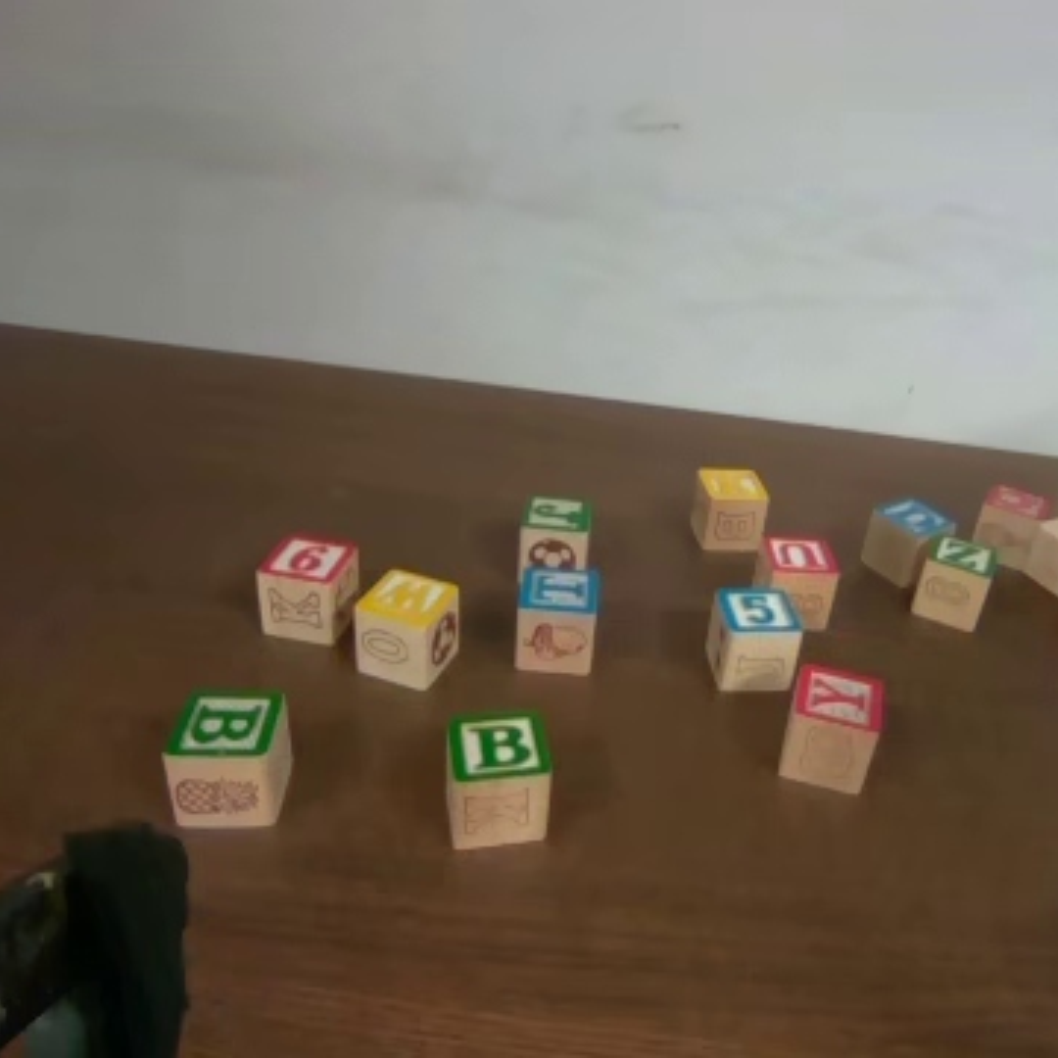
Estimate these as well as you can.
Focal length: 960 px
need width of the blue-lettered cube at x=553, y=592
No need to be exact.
I'd say 29 millimetres.
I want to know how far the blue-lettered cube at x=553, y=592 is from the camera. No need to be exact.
I'd say 373 millimetres.
